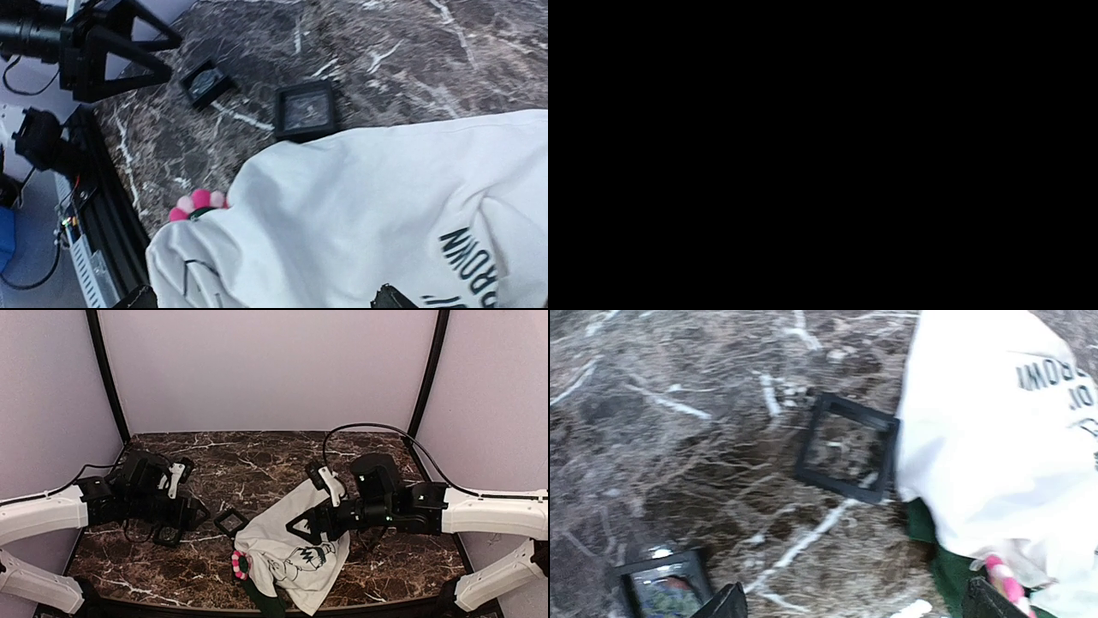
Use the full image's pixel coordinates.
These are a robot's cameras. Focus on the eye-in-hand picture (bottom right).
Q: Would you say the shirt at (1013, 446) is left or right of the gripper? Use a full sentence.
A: To bring the tool in line with the shirt at (1013, 446), nudge it right.
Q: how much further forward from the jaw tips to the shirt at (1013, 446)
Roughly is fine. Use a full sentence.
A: The shirt at (1013, 446) lies ahead of the gripper tips, along the gripper axis, by 16 centimetres.
